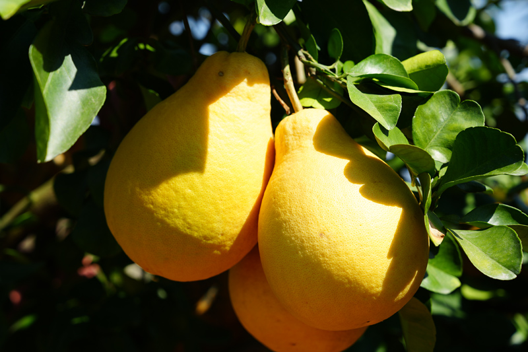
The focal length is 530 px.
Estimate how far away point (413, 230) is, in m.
0.400
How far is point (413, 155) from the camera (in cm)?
39.6
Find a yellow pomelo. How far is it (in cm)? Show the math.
Location: (195, 173)
Endpoints: (152, 272), (247, 54)
Size in the image = √((247 - 152)² + (272 - 54)²) = 238 px
Physical size ≈ 19.3 cm
Distance from the camera = focal length · physical size / size in the image = 530 · 19.3 / 238 = 43.0 cm
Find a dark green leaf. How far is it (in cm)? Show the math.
Location: (63, 92)
Endpoints: (52, 22), (63, 151)
Size in the image = √((63 - 52)² + (151 - 22)²) = 129 px
Physical size ≈ 9.2 cm
Distance from the camera = focal length · physical size / size in the image = 530 · 9.2 / 129 = 37.8 cm
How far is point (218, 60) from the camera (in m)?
0.474
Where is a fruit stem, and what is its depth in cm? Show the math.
Location: (289, 79)
Endpoints: (282, 43), (296, 111)
Size in the image = √((296 - 282)² + (111 - 43)²) = 69 px
Physical size ≈ 6.1 cm
Distance from the camera = focal length · physical size / size in the image = 530 · 6.1 / 69 = 46.9 cm
